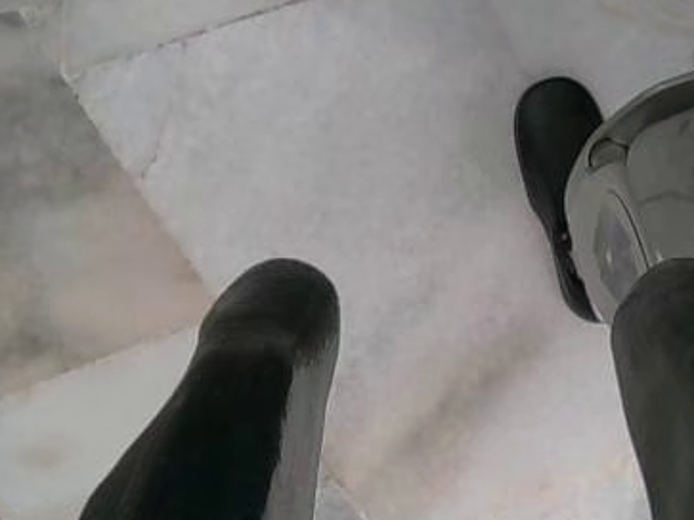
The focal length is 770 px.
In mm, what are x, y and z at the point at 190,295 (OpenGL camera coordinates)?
(-126, -29, -643)

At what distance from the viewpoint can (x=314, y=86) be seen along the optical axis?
591 mm

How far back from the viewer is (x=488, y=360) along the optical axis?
2.022ft

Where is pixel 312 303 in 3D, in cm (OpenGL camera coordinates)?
(-0.4, -0.5, -9.3)

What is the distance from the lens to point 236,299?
91 millimetres

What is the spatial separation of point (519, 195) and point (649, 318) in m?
0.509

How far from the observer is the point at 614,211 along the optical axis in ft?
0.883

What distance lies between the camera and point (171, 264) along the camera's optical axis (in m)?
0.640

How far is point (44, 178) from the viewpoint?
2.099 ft

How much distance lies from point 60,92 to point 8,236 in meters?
0.128

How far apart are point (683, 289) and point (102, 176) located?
0.596 metres

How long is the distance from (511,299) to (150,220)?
296mm

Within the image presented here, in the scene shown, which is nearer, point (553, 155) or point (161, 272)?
point (553, 155)

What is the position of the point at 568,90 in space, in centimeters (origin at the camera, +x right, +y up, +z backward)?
(16.3, 12.4, -55.3)

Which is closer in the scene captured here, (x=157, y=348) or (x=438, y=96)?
(x=438, y=96)

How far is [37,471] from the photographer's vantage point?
70.4cm

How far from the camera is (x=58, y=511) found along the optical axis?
0.709 meters

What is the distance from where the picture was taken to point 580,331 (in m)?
0.600

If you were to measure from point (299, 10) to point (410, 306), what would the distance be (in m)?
0.242

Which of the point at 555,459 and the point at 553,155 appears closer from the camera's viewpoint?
the point at 553,155

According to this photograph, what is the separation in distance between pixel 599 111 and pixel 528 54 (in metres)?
0.067
